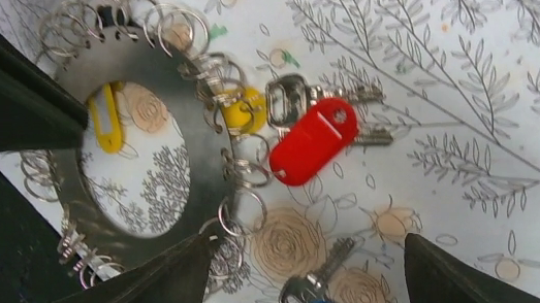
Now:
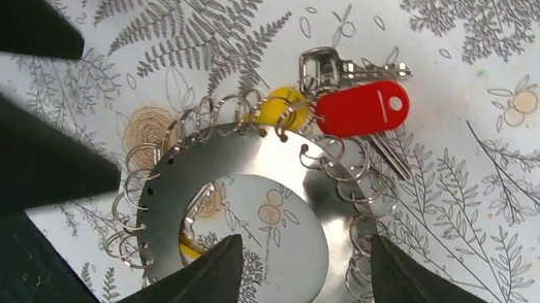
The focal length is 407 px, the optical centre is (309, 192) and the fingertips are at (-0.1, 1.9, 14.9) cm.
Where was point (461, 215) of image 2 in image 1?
[410, 39]
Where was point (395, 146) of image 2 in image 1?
out of view
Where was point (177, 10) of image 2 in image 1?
out of view
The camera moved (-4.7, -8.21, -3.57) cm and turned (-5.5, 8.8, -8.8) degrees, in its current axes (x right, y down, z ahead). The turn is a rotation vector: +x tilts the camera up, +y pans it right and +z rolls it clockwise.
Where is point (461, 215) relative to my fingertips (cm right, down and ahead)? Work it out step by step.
In image 1: (410, 39)
Lens distortion: small
With the camera's turn undone = (410, 39) rotated by (5.5, -8.8, 8.8) degrees = (374, 11)
Disparity in y = 11 - 215 = -204 px
Pixels from centre = 11 - 192 = -181 px
Depth = (focal length × move down - pixels from centre × move ahead) / disparity = (407 × (-8.21) - (-181) × (-3.57)) / (-204) = (-3341.47 - 646.17) / (-204) = -3987.64 / (-204) = 19.5 cm
Right of the camera = (x - centre x) × depth / focal length = (461 - 309) × 19.5 / 407 = 7.3 cm
Down from the camera = (y - centre y) × depth / focal length = (215 - 192) × 19.5 / 407 = 1.1 cm
Offset = (right, down, depth) - fingertips = (7.3, 1.1, 19.5) - (-0.1, 1.9, 14.9) = (7.4, -0.8, 4.6) cm
Between the fingers? no
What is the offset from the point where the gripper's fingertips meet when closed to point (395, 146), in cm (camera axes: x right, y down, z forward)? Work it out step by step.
In image 1: out of view, so can't triangulate
Depth by eye ≈ 19.6 cm
Right of the camera = (x - centre x) × depth / focal length = (395 - 309) × 19.6 / 407 = 4.1 cm
Down from the camera = (y - centre y) × depth / focal length = (146 - 192) × 19.6 / 407 = -2.2 cm
Offset = (right, down, depth) - fingertips = (4.1, -2.2, 19.6) - (-0.1, 1.9, 14.9) = (4.2, -4.1, 4.7) cm
Between the fingers? no
